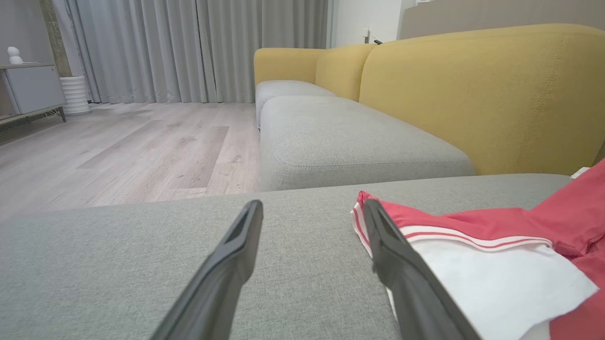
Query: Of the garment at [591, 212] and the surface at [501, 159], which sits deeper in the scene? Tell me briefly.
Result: the surface at [501, 159]
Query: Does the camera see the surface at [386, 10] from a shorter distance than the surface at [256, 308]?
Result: No
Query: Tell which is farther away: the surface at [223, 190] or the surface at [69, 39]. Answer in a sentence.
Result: The more distant is the surface at [69, 39].
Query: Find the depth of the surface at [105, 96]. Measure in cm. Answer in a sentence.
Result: Its depth is about 324 centimeters.
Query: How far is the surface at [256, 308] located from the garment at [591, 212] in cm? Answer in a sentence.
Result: The distance is about 36 centimeters.
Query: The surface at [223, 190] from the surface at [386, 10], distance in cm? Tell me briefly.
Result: Approximately 169 centimeters.
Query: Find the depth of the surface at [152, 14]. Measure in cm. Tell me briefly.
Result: Depth: 303 centimeters.
